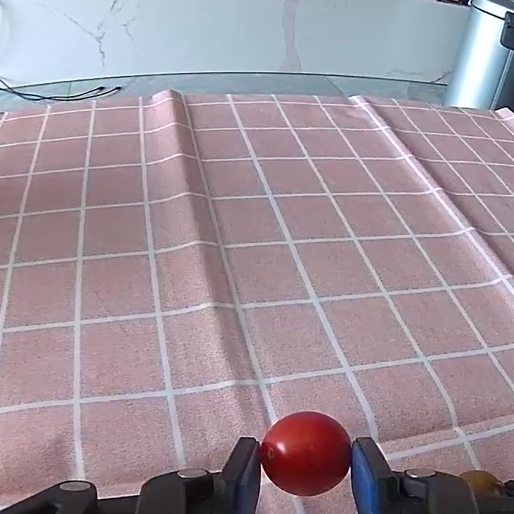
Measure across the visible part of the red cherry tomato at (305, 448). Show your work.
True size ≈ 2.3 cm
Edge pixels: (305, 411), (305, 496)
Size in pixels = 496 - 411 = 85 px
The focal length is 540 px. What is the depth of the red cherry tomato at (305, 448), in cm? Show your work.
Depth = focal length · true size / size in pixels = 540 · 2.3 / 85 = 14.6 cm
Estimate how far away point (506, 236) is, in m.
0.337
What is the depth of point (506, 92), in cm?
141.5
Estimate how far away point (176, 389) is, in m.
0.213
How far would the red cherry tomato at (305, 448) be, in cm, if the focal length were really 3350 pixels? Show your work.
Depth = focal length · true size / size in pixels = 3350 · 2.3 / 85 = 90.6 cm
